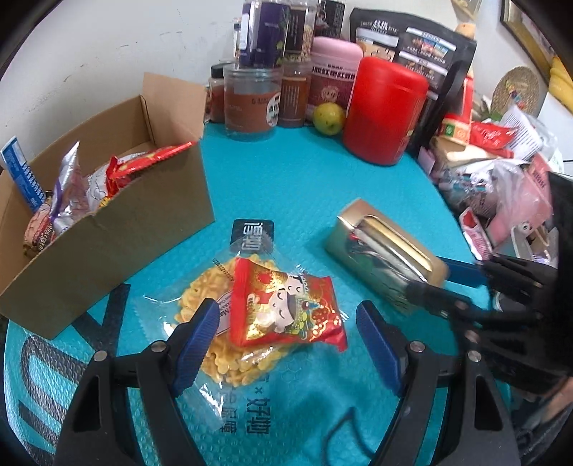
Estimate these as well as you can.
[INFO] nearest to cam (the point at column 147, row 183|the point at column 452, row 201): point at column 147, row 183
[INFO] camera range to the point at column 116, row 275 (centimeters): 14
[INFO] more distant of the point at column 125, row 195 / the point at column 438, row 359: point at column 125, row 195
[INFO] the point at column 407, row 252 depth estimate (centimeters): 14
[INFO] distance from camera to the point at column 458, row 143 (centimeters): 23
[INFO] distance the point at column 407, row 252 to the point at column 125, row 195 (centimeters): 20
